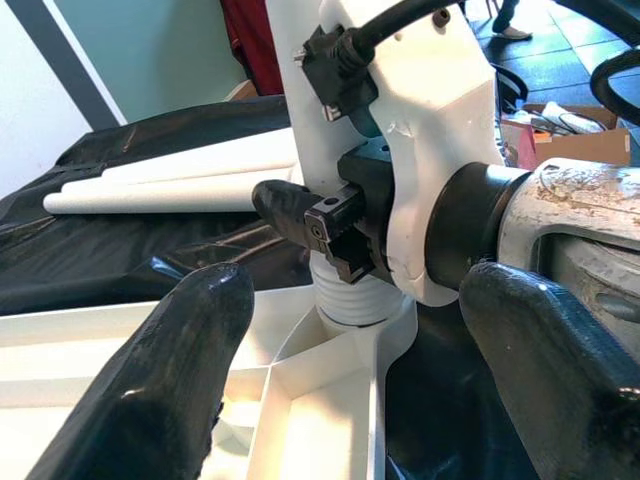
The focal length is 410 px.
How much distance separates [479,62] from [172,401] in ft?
0.46

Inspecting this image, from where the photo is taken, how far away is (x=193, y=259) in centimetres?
31.4

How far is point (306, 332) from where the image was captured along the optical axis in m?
0.23

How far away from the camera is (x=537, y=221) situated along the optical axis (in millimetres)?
120

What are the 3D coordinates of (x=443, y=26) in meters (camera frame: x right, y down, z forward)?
(0.038, -0.071, 0.135)

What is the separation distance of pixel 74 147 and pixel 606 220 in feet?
2.59

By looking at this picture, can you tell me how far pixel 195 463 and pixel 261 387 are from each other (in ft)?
0.48

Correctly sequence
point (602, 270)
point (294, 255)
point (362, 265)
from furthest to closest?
point (294, 255)
point (362, 265)
point (602, 270)

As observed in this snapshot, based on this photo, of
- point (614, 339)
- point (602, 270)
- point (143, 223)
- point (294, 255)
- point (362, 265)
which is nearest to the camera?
point (614, 339)

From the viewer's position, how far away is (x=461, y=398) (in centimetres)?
20.1

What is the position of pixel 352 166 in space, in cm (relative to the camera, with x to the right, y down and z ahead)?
(1.0, -3.0, 17.0)

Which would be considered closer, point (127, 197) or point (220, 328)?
point (220, 328)

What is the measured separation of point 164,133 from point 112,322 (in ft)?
1.34

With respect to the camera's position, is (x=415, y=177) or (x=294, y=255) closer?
(x=415, y=177)

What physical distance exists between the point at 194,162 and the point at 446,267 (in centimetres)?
34.2

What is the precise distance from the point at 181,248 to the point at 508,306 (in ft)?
0.96

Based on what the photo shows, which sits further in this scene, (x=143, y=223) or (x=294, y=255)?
(x=143, y=223)

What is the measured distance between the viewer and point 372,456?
165 millimetres

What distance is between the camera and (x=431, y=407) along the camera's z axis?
0.20 m

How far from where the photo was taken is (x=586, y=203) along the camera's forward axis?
113mm

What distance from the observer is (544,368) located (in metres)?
0.07

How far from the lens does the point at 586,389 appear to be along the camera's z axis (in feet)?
0.20

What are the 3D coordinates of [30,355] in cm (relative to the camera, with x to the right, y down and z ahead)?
(-21.0, 8.3, 27.9)
